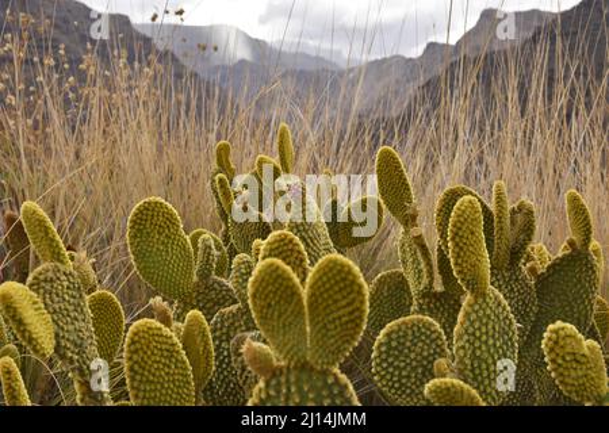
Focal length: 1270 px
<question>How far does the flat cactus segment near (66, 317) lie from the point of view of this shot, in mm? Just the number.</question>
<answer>1085</answer>
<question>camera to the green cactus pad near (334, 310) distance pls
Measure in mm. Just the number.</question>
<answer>924</answer>
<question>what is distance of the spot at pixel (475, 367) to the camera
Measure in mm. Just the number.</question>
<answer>1087</answer>
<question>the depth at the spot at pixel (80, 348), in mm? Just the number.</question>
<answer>1086</answer>
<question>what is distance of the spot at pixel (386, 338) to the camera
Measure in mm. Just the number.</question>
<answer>1107</answer>
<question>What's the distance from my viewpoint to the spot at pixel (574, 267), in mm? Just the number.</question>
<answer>1244</answer>
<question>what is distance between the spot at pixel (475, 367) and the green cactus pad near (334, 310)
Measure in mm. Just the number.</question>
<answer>214</answer>
